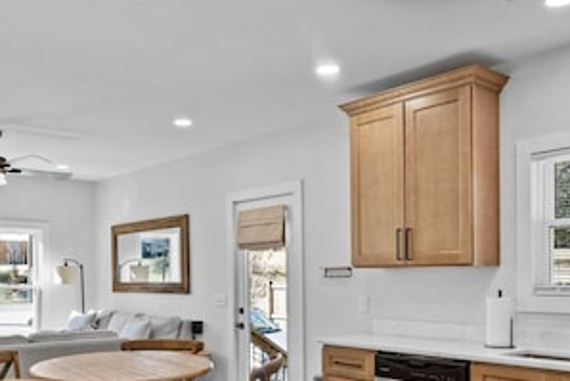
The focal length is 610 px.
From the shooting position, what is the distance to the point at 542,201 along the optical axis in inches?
148

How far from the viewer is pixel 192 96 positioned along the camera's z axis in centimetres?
452

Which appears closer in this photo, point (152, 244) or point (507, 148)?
point (507, 148)

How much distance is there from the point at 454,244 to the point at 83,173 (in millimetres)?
5158

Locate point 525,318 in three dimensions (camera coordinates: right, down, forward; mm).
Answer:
(1422, 776, 3704)

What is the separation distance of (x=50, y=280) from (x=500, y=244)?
5.81 meters

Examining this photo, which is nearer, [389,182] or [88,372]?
[88,372]

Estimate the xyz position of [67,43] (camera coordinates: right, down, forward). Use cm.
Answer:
(-121, -80, 346)

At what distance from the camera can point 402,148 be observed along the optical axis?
13.3 feet

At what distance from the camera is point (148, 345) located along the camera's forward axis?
11.1 ft

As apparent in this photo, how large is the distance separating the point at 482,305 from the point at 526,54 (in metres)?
1.51

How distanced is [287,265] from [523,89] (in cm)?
233

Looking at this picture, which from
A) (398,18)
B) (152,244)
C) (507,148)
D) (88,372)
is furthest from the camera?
(152,244)

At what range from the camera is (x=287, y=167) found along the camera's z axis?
544 cm

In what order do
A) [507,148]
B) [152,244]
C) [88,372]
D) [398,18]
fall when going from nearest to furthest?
[88,372] → [398,18] → [507,148] → [152,244]

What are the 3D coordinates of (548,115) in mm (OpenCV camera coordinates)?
(1514, -410, 3783)

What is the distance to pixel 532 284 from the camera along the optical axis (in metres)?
3.70

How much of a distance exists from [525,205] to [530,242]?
0.72ft

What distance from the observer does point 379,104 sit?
4215 mm

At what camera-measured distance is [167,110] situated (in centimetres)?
486

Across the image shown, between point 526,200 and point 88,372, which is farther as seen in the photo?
point 526,200

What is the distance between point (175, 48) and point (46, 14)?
0.75 m

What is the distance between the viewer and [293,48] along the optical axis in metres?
3.65
